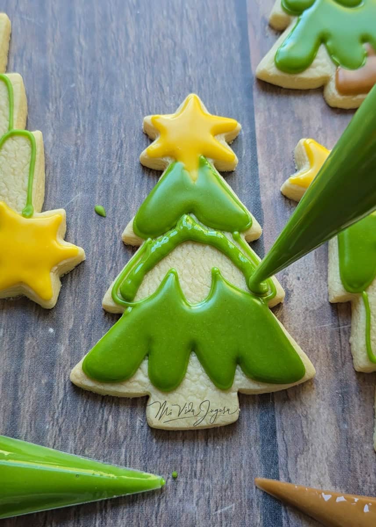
Before I go further, how long is the partially decorated cookie near (191, 289) (inches)?
4.1
